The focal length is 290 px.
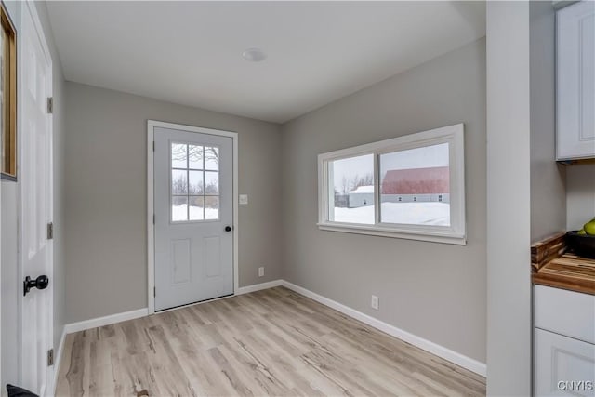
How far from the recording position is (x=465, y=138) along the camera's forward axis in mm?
2100

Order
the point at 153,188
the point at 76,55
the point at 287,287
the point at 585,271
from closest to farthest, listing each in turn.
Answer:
the point at 585,271, the point at 76,55, the point at 153,188, the point at 287,287

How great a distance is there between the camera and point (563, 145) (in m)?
1.45

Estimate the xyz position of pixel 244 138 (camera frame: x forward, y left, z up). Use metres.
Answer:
(3.84, 0.70, 0.81)

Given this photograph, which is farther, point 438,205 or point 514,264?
point 438,205

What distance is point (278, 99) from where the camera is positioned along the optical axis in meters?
3.22

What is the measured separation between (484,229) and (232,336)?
226 cm

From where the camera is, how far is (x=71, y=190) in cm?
271

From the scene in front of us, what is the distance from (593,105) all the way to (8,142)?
96.2 inches

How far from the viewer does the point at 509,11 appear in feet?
4.09

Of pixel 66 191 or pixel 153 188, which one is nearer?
pixel 66 191

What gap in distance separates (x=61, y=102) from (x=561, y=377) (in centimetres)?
365

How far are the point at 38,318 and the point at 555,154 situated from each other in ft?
9.24

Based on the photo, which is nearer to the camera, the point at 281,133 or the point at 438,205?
the point at 438,205

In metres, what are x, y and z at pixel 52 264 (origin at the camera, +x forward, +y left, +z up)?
(1.85, 1.58, -0.43)

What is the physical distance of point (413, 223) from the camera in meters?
2.49

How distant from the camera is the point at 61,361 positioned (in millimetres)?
2227

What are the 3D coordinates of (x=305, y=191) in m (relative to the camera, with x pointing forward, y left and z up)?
(3.72, -0.10, 0.10)

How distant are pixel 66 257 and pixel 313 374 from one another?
246 centimetres

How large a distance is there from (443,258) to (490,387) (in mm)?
1042

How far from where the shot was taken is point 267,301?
3.49 m

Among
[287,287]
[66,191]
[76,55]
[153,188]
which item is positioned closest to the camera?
[76,55]

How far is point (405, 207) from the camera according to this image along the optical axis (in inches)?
101
